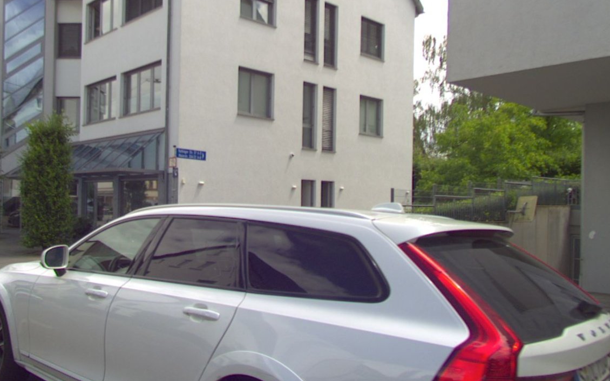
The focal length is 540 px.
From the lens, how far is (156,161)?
16804 mm

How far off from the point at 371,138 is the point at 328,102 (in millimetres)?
2806

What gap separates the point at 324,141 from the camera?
69.9 ft

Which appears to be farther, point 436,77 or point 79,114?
point 436,77

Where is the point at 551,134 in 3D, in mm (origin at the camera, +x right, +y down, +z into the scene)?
(16337, -3667, 39053)

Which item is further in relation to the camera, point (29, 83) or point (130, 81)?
point (29, 83)

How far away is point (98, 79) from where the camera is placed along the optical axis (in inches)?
778

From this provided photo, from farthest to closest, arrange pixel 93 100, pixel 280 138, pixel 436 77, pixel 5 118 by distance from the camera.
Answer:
1. pixel 436 77
2. pixel 5 118
3. pixel 93 100
4. pixel 280 138

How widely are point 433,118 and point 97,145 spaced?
42.1m

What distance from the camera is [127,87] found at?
18.7m

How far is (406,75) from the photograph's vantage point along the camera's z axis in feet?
83.1

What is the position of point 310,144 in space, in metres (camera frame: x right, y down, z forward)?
(0.14, -1.71, 20.97)

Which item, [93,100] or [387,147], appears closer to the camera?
[93,100]

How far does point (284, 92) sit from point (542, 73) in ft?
35.6

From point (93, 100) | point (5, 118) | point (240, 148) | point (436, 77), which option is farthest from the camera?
point (436, 77)

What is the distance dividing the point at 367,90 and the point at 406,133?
130 inches

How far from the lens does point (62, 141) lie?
15274 millimetres

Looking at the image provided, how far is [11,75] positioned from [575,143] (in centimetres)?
3486

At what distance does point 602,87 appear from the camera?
1095cm

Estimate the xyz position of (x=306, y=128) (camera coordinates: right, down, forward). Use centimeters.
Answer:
(2, -232, 2074)

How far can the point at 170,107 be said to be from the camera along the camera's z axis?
16.3 m

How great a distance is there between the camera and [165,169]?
54.0 feet

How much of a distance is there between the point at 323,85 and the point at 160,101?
669cm
